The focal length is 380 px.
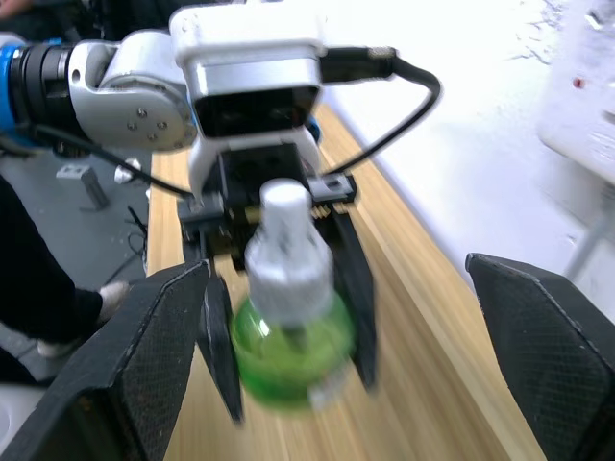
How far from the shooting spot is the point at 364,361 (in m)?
0.147

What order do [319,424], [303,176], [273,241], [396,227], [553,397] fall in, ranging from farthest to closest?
[396,227] → [319,424] → [303,176] → [273,241] → [553,397]

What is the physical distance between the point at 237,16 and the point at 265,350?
0.360ft

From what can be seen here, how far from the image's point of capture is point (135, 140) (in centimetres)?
23.5

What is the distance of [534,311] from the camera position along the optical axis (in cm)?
7.4

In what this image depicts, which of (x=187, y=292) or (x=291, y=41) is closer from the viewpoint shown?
(x=187, y=292)

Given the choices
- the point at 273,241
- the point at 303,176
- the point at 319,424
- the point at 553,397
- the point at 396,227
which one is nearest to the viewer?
the point at 553,397

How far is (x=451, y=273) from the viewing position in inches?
14.98

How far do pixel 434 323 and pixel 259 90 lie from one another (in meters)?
0.288

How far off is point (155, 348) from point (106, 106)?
7.72 inches

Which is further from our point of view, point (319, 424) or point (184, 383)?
point (319, 424)

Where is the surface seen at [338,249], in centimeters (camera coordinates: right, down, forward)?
(1.4, 0.9, 16.8)

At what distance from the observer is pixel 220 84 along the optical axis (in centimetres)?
11.8

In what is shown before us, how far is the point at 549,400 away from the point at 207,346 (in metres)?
0.109

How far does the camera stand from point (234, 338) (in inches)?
5.39

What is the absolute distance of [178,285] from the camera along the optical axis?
0.265 feet

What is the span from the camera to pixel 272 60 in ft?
0.401

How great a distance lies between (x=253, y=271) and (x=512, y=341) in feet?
0.248

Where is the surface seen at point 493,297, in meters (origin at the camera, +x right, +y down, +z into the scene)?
(0.045, 0.017, 0.092)

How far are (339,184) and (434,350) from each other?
21.7cm

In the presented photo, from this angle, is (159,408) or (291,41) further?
(291,41)

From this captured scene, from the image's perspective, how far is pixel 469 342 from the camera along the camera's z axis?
326 mm

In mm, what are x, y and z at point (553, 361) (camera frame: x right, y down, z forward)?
(45, 24, 68)
